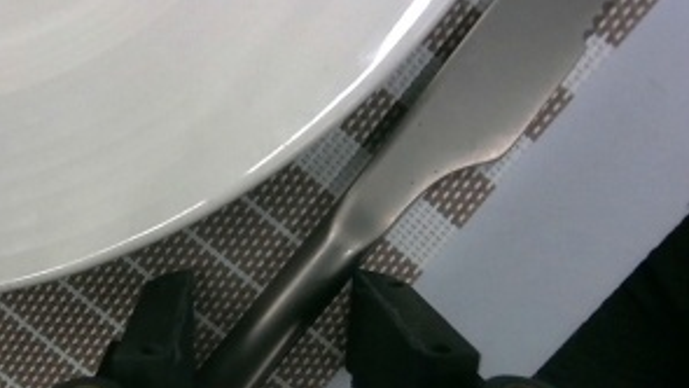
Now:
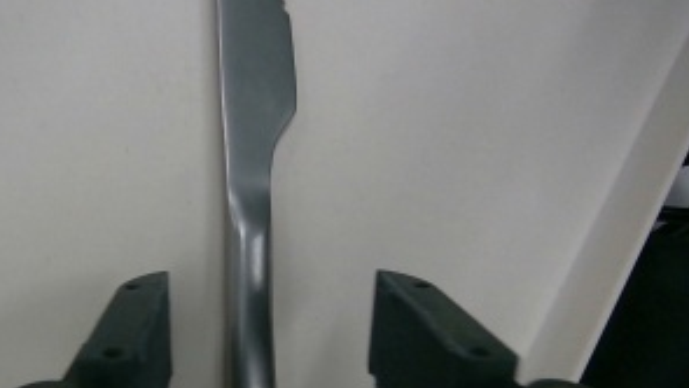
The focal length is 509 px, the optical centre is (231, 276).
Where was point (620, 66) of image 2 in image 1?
out of view
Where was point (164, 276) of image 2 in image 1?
on the gripper
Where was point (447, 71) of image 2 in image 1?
out of view
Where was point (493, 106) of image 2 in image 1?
out of view
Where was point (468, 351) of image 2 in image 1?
on the gripper
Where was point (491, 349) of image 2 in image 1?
on the gripper
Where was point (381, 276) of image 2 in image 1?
on the gripper
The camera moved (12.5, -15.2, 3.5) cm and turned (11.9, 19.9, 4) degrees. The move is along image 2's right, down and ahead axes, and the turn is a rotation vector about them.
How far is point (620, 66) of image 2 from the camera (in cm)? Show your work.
In image 1: out of view, so can't triangulate
Estimated depth ≈ 17.7 cm
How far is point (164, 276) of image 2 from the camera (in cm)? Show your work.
In image 1: it moves with the camera, so can't triangulate
Estimated depth ≈ 11.7 cm
